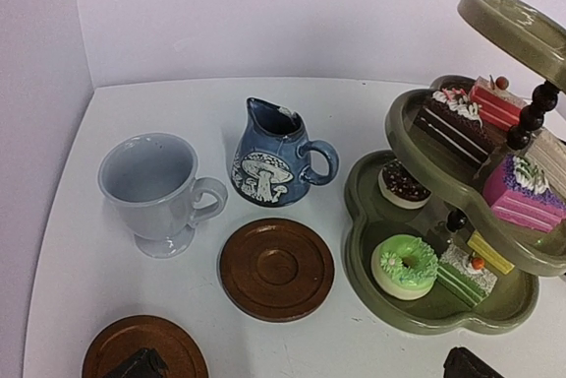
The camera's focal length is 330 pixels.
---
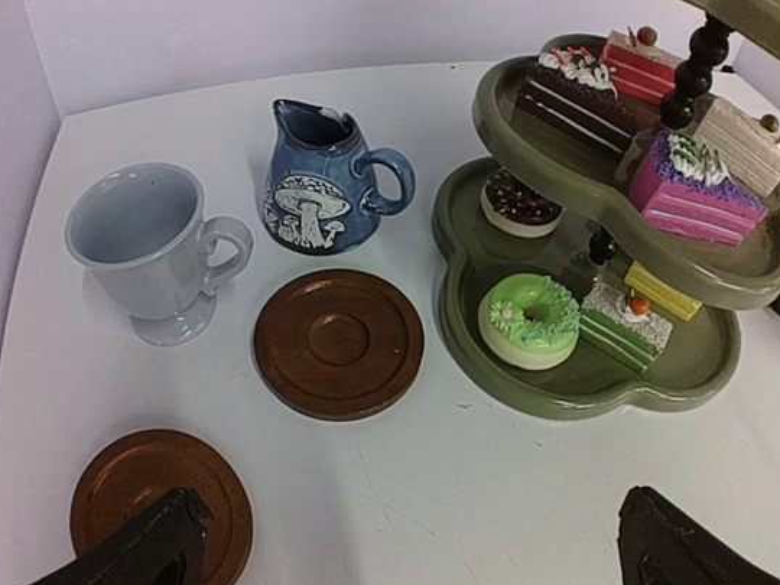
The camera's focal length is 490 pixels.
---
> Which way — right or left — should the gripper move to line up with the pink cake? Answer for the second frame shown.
right
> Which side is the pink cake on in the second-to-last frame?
right
